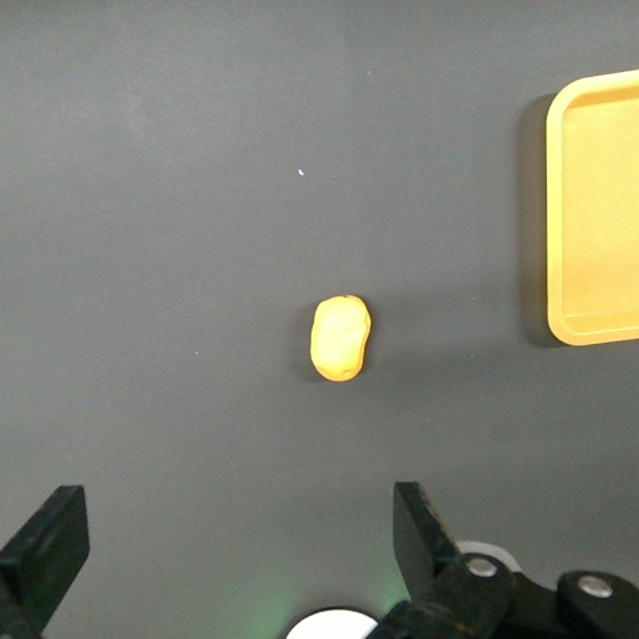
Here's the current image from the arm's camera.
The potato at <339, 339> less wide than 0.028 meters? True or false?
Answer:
false
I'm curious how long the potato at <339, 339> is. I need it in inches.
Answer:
3.6 inches
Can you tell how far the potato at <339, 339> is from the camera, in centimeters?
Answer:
53.6 centimeters
